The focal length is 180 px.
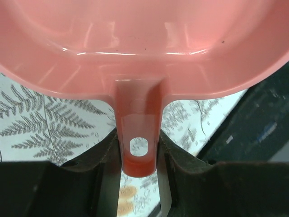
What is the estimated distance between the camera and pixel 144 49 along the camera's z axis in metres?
0.120

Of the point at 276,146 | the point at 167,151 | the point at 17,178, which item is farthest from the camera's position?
the point at 276,146

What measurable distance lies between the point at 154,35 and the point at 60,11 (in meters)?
0.059

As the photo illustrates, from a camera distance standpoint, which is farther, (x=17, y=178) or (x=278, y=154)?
(x=278, y=154)

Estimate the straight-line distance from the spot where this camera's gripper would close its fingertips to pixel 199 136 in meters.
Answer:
0.091

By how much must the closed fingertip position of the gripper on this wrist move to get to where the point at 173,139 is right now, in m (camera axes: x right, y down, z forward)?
(0.039, 0.016, 0.051)

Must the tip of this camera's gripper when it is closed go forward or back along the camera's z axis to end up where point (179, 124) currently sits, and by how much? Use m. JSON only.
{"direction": "forward", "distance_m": 0.040}

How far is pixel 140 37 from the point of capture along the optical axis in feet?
0.379

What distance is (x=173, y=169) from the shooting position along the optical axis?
0.077 metres

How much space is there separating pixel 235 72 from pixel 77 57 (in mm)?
96

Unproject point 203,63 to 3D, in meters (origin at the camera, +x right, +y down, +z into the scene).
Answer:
(0.039, -0.029, 0.109)

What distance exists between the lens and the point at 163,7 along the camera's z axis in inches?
4.15

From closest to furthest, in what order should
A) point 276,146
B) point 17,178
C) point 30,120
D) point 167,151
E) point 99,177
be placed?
point 17,178 → point 99,177 → point 167,151 → point 30,120 → point 276,146

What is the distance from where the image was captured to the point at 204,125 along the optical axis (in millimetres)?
198

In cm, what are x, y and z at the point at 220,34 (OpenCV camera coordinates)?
(4.9, -4.7, 10.9)

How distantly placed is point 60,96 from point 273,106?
0.233 meters

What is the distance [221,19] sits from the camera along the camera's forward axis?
106mm

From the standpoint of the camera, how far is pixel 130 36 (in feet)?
0.378

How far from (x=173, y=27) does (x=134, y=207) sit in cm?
24.9

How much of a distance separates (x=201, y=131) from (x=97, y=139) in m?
0.116

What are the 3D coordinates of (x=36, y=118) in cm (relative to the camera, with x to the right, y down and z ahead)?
(-9.0, 0.7, 15.0)

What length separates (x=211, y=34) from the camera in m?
0.111

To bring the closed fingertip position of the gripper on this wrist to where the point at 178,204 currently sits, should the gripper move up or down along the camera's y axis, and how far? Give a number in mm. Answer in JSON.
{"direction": "down", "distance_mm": 20}

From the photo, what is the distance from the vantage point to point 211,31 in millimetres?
110

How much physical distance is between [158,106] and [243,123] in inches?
6.51

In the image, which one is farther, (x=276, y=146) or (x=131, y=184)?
(x=276, y=146)

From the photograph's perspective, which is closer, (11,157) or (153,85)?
(153,85)
